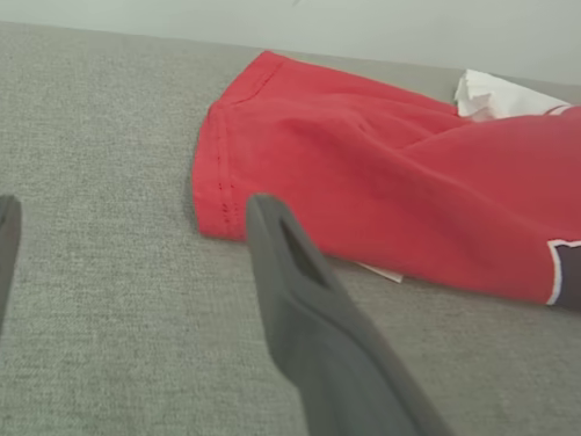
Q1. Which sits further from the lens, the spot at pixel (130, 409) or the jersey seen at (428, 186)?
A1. The jersey seen at (428, 186)

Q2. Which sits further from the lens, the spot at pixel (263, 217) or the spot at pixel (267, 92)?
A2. The spot at pixel (267, 92)

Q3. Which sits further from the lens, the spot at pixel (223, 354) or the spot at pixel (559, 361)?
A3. The spot at pixel (559, 361)

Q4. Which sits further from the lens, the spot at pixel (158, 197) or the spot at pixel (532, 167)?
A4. The spot at pixel (532, 167)

